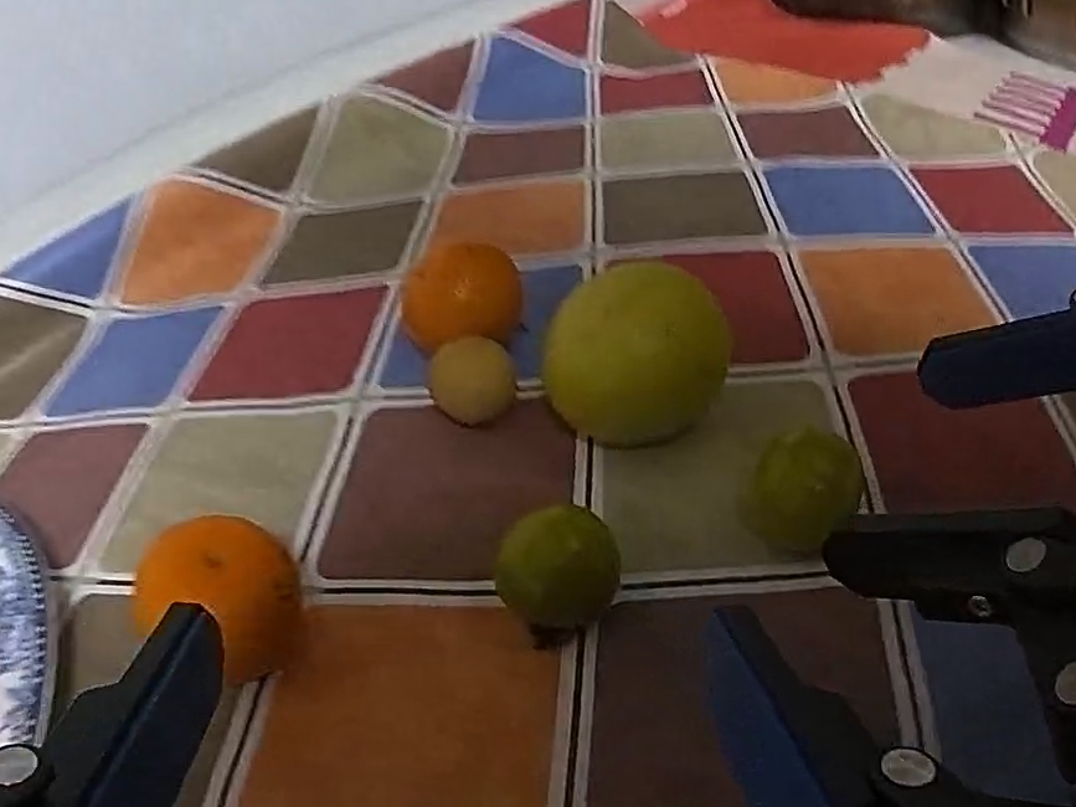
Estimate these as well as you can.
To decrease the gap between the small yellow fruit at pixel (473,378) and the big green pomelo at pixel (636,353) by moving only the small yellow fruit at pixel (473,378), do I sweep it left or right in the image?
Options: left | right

right

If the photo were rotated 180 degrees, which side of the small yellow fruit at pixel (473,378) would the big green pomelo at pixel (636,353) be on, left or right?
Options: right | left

left

